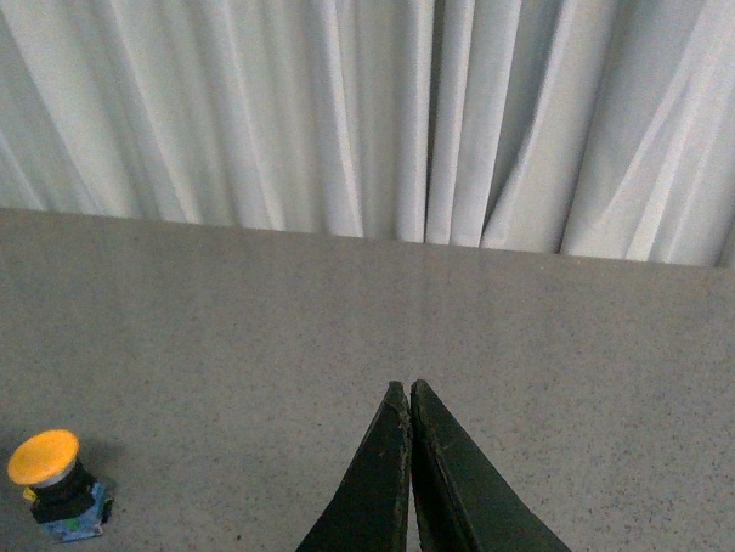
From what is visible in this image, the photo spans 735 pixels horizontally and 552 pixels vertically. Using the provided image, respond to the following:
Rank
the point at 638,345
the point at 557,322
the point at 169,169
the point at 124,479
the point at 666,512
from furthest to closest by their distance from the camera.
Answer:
1. the point at 169,169
2. the point at 557,322
3. the point at 638,345
4. the point at 124,479
5. the point at 666,512

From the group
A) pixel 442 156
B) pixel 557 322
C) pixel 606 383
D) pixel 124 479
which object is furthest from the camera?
pixel 442 156

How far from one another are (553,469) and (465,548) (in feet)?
1.103

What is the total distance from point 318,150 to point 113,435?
41.4cm

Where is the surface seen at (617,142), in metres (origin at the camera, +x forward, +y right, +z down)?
(0.521, 0.271, -0.144)

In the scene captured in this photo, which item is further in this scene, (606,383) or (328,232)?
(328,232)

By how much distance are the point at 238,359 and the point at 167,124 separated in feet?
1.268

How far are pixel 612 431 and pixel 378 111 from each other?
0.440m

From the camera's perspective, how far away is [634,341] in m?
0.475

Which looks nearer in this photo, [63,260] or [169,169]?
[63,260]

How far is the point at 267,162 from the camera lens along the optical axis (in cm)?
67.0

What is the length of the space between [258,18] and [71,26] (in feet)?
0.903

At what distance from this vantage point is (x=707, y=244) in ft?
1.934

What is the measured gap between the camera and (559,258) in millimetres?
617

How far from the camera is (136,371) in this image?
1.505ft

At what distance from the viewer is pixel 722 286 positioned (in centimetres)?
55.5

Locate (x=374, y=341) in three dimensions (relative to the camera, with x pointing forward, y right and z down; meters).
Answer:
(0.489, 0.007, 0.066)

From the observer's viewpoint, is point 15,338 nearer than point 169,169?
Yes

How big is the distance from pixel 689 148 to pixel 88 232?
0.794m

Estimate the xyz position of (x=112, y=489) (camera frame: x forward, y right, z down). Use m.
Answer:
(0.349, -0.187, 0.157)

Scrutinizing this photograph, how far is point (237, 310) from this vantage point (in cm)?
54.0

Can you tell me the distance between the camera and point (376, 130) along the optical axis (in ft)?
2.042

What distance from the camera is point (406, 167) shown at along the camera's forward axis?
61.6cm
